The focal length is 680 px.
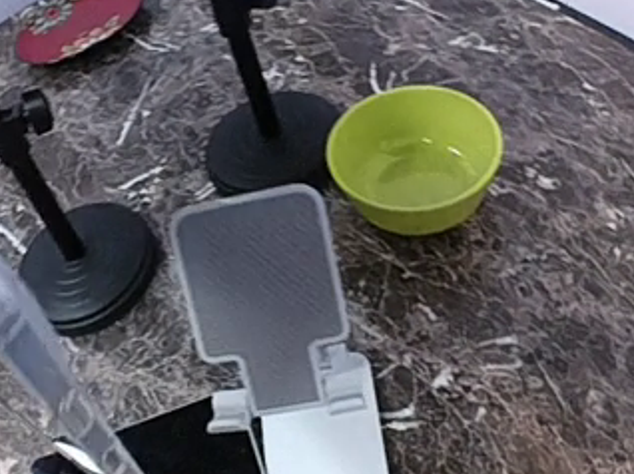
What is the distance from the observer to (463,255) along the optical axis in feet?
1.43

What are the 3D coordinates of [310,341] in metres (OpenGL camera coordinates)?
(-0.003, -0.044, -0.285)

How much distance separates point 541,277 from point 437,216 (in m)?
0.08

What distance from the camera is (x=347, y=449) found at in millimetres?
362

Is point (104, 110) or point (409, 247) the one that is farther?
point (104, 110)

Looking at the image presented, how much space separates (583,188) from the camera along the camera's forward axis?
44.9cm

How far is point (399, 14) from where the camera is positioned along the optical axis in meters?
0.61

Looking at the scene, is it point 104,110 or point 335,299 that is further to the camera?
point 104,110

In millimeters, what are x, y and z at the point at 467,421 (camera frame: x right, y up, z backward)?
(84, -103, -367)

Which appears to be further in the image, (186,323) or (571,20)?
(571,20)

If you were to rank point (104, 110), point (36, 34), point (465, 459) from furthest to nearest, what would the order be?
point (36, 34) → point (104, 110) → point (465, 459)

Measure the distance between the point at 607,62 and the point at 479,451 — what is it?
1.134ft

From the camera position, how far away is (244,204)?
27.6 cm

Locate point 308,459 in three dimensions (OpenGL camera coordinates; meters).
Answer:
(-0.005, -0.122, -0.363)

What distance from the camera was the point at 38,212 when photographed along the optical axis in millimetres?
432

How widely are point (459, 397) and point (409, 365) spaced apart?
3.6 centimetres

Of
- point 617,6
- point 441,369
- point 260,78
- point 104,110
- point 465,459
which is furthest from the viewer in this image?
point 104,110

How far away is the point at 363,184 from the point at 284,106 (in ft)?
0.36

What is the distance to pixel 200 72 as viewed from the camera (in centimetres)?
61.5

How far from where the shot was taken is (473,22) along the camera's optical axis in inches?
23.02

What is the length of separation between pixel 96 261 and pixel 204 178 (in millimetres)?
110

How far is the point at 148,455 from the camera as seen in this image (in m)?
0.38

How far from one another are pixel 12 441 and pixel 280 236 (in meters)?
0.27
